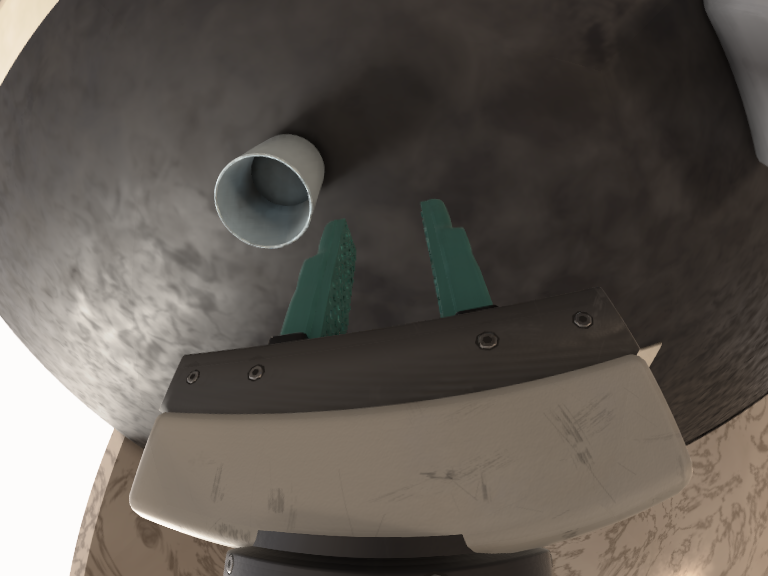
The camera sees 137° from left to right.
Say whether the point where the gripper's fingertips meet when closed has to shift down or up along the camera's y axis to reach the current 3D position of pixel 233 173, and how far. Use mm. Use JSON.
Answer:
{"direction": "up", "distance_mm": 37}

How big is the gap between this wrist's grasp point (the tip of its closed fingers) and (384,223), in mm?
77

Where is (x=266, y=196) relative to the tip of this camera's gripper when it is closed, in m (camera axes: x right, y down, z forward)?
(-0.081, -0.033, 0.051)

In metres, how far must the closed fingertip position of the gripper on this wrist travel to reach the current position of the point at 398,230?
0.080

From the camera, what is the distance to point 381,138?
0.186 m

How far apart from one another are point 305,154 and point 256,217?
0.051m

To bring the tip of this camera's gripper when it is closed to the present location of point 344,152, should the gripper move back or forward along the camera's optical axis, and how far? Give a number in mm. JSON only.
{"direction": "forward", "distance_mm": 41}

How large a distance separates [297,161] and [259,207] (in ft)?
0.187

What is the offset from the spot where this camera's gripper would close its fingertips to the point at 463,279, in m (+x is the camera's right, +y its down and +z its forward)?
(0.022, 0.026, -0.057)

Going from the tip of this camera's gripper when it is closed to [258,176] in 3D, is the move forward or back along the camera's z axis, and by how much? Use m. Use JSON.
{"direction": "forward", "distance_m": 0.041}

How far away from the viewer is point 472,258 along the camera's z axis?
10.0 centimetres

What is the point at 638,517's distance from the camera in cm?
77.9

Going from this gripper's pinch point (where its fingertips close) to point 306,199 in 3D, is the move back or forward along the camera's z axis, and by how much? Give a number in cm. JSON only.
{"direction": "forward", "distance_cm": 5.3}

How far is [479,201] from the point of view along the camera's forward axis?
212 mm

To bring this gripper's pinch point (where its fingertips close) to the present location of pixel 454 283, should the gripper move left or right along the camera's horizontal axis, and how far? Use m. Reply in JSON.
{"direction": "right", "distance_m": 0.019}

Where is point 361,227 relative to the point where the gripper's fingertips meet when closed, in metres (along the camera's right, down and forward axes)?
(-0.018, -0.015, 0.077)

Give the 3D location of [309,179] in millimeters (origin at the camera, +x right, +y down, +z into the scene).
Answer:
(-38, -56, 155)

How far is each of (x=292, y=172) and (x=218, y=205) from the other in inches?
2.18

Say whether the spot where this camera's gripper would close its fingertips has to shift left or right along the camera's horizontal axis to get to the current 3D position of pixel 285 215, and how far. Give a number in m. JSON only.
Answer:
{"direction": "left", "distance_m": 0.065}

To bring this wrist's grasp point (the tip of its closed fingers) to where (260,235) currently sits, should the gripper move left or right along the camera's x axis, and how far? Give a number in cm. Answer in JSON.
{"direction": "left", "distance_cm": 7.4}
